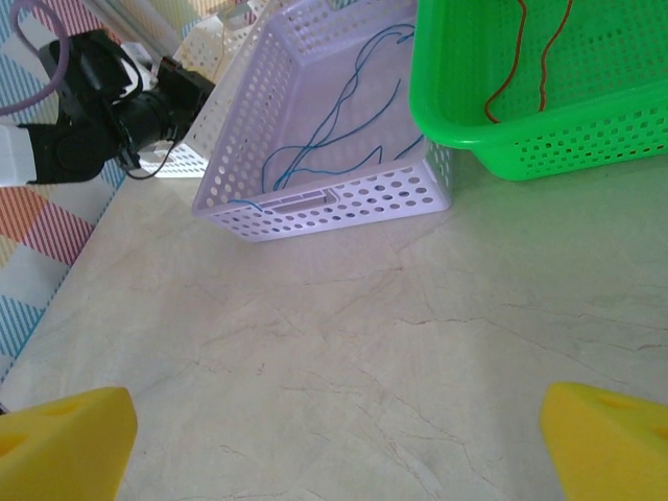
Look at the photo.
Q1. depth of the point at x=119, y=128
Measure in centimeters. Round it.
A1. 44 cm

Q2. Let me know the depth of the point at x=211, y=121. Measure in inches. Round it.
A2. 21 in

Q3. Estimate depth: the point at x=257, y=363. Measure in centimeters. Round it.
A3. 39 cm

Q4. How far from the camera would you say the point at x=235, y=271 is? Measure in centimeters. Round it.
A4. 47 cm

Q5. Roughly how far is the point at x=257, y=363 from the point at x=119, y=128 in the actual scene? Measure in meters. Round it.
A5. 0.29 m

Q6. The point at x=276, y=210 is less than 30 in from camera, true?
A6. yes

